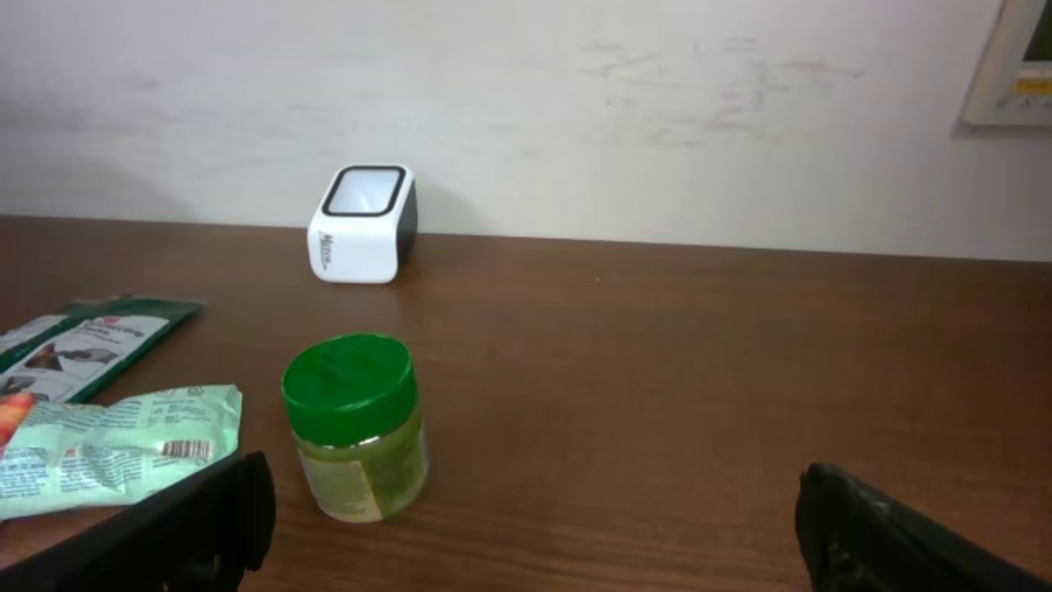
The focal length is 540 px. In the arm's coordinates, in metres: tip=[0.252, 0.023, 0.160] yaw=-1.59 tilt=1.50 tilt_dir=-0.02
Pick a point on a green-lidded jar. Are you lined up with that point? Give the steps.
Green-lidded jar: at (349, 383)
Spot straight below the gripper: below the image
Offset right in the image ~ -0.087 m
Offset up in the image ~ 0.141 m
Image right, in the arm's axes = (cos(yaw), sin(yaw)) = (cos(-1.59), sin(-1.59)) = (-0.019, -1.000)
Image up, in the arm's axes = (-sin(yaw), cos(yaw)) = (1.000, -0.019)
Move = offset right * image right + offset up * image up = -0.087 * (-0.019, -1.000) + 0.141 * (1.000, -0.019) = (0.143, 0.084) m
New position = tip + move = (0.252, 0.023) + (0.143, 0.084) = (0.395, 0.107) m
Distance to move = sqrt(0.143**2 + 0.084**2) = 0.166 m
Lined up (within 0.02 m)? 0.166 >= 0.02, so no
